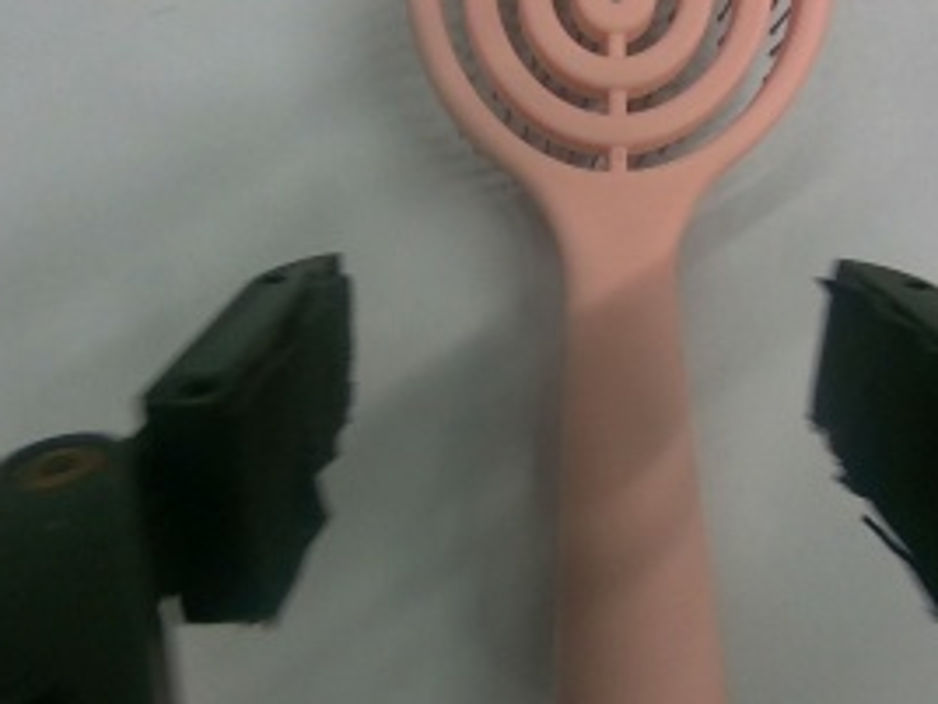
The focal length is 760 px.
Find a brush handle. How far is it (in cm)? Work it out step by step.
Pixel: (635, 590)
Endpoints: (561, 467), (694, 467)
Size in pixels = 694 - 561 = 133 px
True size ≈ 2.2 cm
Distance = focal length * true size / size in pixels = 760 * 2.2 / 133 = 12.6 cm
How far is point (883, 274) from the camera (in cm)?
9.5
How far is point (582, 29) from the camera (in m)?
0.138
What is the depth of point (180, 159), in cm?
16.1
